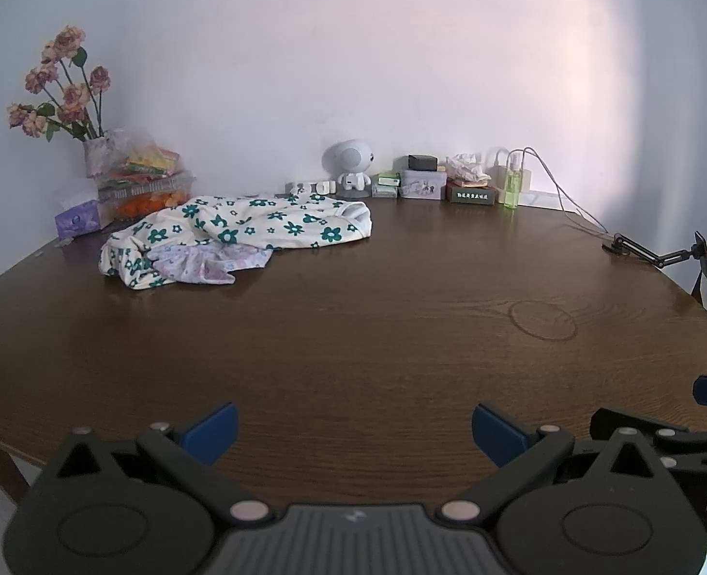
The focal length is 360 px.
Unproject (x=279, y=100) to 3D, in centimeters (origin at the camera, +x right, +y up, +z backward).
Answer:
(-18.1, 46.7, -79.4)

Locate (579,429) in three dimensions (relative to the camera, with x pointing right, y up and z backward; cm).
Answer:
(15.7, -9.5, -19.8)

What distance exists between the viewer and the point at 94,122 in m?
0.745

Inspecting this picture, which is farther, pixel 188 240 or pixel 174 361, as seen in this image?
pixel 188 240

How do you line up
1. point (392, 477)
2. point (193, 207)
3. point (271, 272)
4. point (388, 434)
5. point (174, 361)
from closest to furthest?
point (392, 477)
point (388, 434)
point (174, 361)
point (271, 272)
point (193, 207)

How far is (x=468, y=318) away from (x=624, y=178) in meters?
0.854

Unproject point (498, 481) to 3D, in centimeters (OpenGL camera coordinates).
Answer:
(3.1, -4.0, -6.3)

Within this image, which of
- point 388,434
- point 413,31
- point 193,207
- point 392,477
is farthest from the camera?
point 413,31

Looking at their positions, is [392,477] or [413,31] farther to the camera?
[413,31]

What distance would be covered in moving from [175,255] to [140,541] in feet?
1.509

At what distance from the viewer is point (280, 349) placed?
0.297 metres

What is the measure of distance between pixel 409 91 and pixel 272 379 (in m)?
0.760

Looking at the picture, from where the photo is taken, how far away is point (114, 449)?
7.2 cm

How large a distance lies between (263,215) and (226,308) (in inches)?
8.56

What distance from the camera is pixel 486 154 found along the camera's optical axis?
0.810 meters

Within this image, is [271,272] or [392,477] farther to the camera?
[271,272]

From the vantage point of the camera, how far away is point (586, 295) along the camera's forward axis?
0.374 m

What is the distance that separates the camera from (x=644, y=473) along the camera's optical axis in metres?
0.056

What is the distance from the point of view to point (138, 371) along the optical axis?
10.52 inches

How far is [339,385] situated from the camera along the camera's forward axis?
0.838 feet

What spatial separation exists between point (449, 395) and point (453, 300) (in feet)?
0.474

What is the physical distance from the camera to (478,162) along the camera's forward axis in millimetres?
820

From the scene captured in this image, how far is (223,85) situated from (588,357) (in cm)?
94.8
